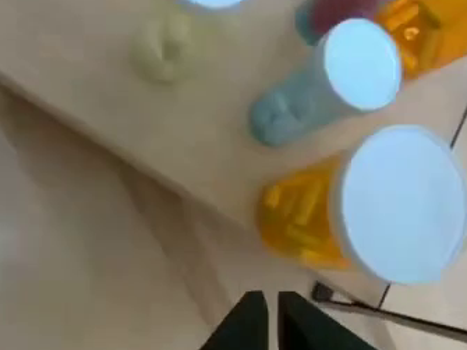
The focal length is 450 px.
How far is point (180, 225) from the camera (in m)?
0.216
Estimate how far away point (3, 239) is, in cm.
18.9
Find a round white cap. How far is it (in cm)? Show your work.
Location: (358, 50)
Endpoints: (347, 19), (377, 109)
Span in pixels = √((377 - 347)² + (109 - 19)²) = 95 px
True span ≈ 2.6 cm
Depth = focal length · true span / span in pixels = 450 · 2.6 / 95 = 12.3 cm
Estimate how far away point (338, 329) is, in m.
0.085
